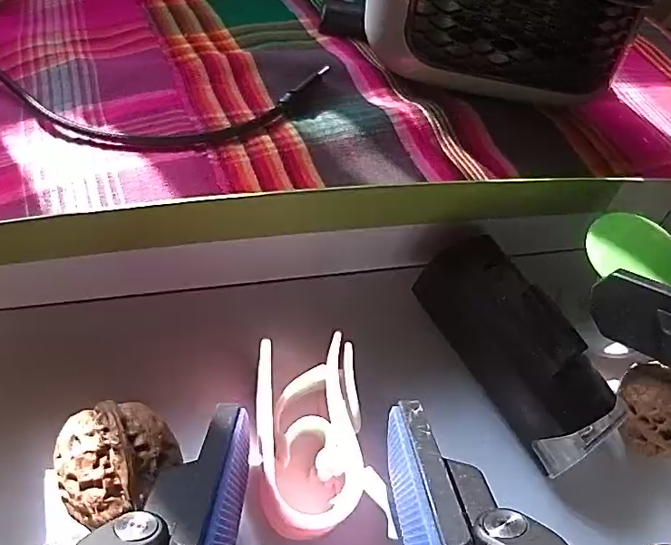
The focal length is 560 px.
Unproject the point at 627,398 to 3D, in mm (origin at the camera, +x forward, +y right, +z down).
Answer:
(134, 79, 34)

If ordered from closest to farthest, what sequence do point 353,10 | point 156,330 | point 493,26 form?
point 156,330, point 493,26, point 353,10

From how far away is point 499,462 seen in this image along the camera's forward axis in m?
0.135

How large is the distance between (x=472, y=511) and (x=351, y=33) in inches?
8.61

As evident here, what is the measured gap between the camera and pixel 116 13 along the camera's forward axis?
237 millimetres

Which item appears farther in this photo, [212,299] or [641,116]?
[641,116]

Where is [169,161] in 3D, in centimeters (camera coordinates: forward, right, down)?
(17.9, -5.5, -3.7)

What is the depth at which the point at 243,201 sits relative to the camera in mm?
128

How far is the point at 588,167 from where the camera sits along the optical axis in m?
0.214

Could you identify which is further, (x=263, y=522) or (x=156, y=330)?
(x=156, y=330)

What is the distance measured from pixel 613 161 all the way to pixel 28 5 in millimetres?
296

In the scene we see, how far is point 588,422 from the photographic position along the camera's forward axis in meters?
0.124

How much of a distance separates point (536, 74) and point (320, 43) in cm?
9.7

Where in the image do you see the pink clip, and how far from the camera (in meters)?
(313, 458), 0.118 meters

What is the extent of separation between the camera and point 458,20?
0.191m

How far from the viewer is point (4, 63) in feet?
0.669

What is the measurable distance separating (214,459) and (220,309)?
0.058 meters

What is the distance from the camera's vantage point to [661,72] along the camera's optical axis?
0.294m
